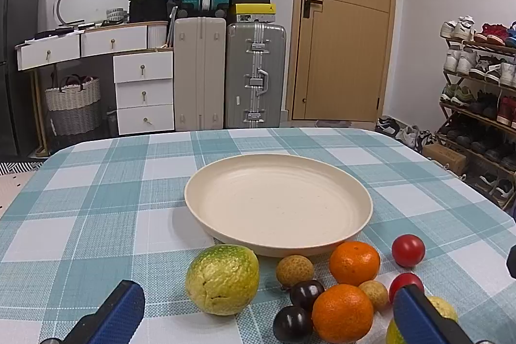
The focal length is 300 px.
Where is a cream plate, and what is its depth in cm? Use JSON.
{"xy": [277, 205], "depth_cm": 33.3}
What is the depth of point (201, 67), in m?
1.555
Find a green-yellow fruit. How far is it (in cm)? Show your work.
Pixel: (223, 277)
Endpoints: (185, 280), (258, 280)
Size in pixels = 258 - 185 = 73 px
Actual size ≈ 4.8 cm
Distance = focal length · actual size / size in pixels = 300 · 4.8 / 73 = 19.7 cm
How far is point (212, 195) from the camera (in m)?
0.336
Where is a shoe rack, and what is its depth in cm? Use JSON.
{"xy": [506, 172], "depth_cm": 123.8}
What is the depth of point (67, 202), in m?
0.313
